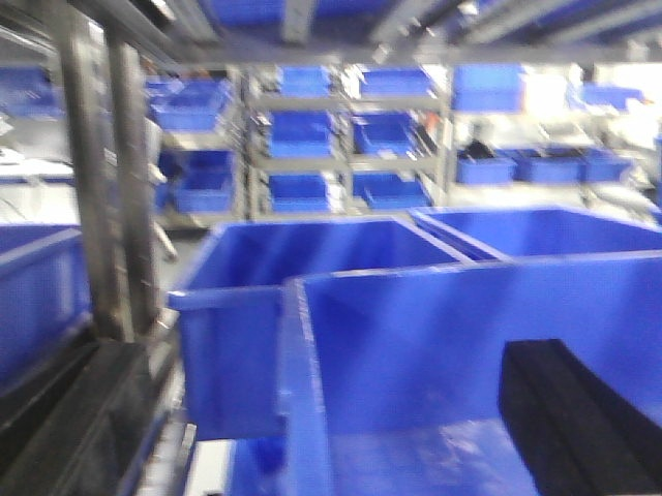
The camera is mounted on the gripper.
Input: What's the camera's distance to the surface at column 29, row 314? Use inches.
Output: 29.8 inches
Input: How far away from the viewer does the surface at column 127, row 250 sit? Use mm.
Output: 805 millimeters
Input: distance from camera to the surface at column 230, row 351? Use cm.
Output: 55.8 centimeters
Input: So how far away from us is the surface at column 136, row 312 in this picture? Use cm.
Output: 80.0 centimeters
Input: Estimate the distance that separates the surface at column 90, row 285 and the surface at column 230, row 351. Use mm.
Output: 289 millimeters
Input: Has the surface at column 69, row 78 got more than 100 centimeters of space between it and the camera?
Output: no
